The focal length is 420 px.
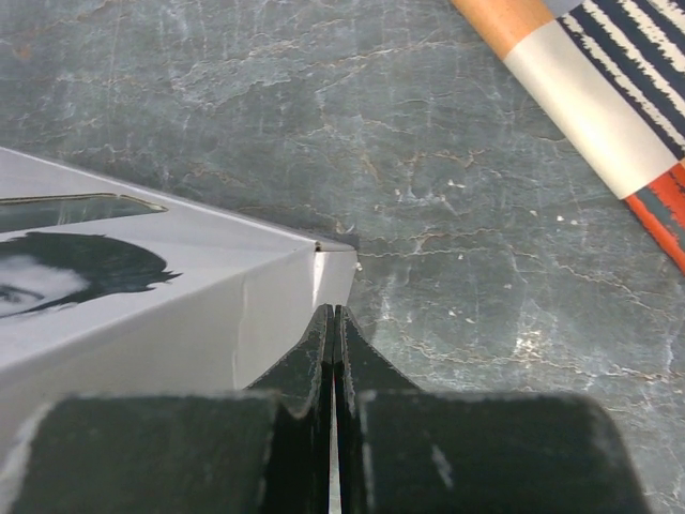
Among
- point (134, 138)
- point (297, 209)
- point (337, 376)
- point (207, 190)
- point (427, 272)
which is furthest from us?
point (134, 138)

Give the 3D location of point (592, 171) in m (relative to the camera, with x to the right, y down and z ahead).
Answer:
(0.131, -0.045, 0.217)

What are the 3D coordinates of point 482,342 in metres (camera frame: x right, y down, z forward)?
(0.080, 0.048, 0.237)

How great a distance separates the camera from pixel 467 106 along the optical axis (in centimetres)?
23.7

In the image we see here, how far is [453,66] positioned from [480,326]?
14.9cm

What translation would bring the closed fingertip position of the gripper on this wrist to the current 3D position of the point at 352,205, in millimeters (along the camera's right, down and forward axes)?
(9, -54, 113)

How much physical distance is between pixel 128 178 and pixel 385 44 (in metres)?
0.214

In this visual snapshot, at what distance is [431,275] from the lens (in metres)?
0.246

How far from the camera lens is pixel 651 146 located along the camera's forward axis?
194 mm

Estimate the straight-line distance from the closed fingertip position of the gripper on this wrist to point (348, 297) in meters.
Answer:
0.115

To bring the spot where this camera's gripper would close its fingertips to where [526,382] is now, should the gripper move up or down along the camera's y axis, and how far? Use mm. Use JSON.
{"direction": "down", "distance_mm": 48}

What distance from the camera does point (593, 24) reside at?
0.209 meters

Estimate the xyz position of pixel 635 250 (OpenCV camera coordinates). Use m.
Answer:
(0.150, -0.004, 0.211)

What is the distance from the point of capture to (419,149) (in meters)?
0.247

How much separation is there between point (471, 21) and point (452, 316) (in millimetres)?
162

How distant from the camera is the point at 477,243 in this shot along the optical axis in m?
0.237

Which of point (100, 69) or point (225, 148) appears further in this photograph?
point (100, 69)

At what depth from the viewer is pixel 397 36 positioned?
0.249 meters

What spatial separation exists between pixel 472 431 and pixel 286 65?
0.284 m

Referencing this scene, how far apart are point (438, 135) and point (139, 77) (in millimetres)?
232

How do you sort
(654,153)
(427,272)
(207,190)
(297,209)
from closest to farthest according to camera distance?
1. (654,153)
2. (427,272)
3. (297,209)
4. (207,190)

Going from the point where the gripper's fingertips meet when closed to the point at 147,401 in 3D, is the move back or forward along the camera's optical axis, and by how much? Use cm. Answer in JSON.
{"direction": "back", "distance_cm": 11.5}

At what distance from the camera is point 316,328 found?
0.120 metres

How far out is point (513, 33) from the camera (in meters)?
0.209

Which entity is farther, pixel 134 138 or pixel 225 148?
pixel 134 138

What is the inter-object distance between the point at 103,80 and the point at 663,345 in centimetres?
41.4
